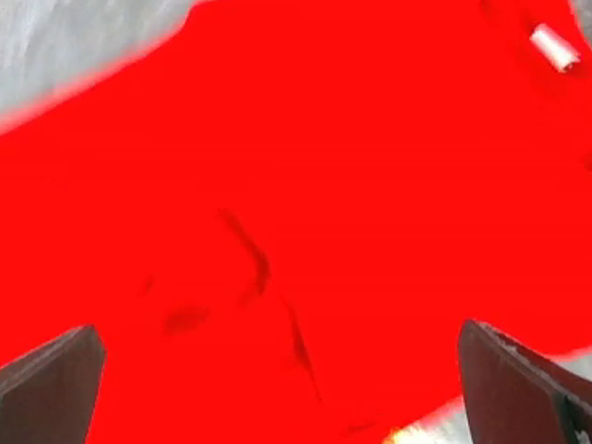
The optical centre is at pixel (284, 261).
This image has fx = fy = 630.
Where does the white tag lie, in cm, relative to the point between the gripper's closed fingertips? Use camera axes x forward, y right, z down. (18.7, 15.1, -12.8)
